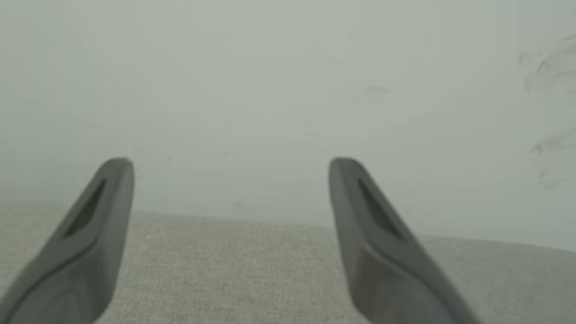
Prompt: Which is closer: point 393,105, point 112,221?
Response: point 112,221

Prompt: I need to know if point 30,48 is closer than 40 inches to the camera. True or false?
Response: true

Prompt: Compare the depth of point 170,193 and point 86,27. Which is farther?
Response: point 170,193

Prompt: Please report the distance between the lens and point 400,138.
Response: 22.9 inches

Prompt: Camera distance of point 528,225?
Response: 25.0 inches

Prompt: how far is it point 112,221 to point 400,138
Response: 20.4 inches

